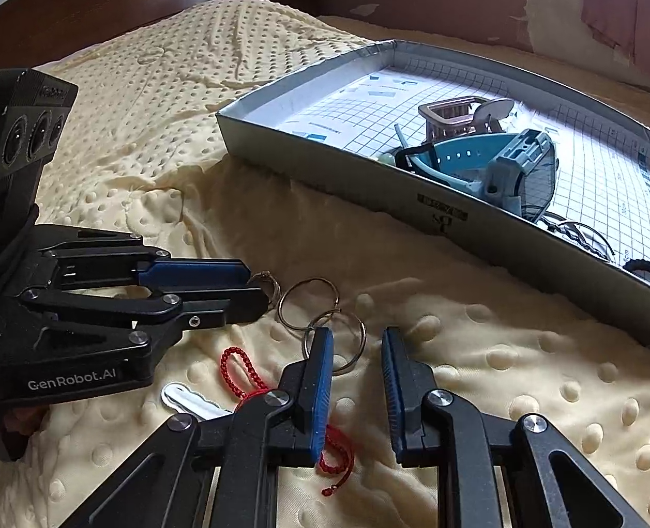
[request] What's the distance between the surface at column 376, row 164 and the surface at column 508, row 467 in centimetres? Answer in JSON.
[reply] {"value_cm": 12.4}
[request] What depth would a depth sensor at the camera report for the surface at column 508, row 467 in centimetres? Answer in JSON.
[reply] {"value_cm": 6.0}
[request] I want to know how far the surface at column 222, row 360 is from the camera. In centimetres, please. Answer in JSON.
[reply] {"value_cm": 12.7}
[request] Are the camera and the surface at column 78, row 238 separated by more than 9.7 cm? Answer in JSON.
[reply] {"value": true}
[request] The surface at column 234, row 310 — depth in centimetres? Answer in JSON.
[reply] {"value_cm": 13.7}
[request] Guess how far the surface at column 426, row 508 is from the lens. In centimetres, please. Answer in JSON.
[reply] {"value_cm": 7.5}
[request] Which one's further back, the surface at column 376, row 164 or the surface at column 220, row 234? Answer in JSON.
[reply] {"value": "surface at column 220, row 234"}
